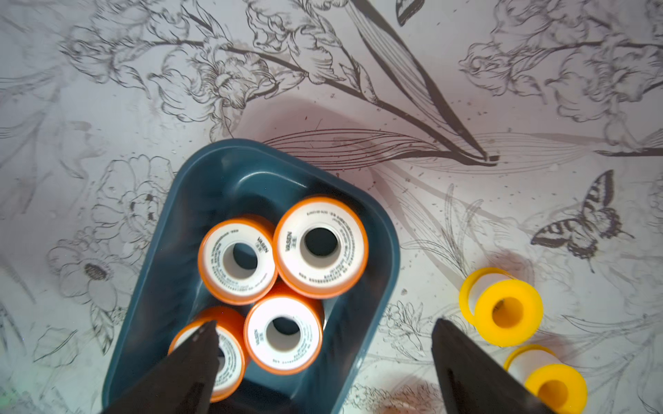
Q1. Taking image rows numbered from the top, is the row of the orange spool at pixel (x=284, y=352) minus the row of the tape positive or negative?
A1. positive

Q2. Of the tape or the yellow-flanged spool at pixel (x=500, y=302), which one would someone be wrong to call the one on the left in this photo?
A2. the yellow-flanged spool

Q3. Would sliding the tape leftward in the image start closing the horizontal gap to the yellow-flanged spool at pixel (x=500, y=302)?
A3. no

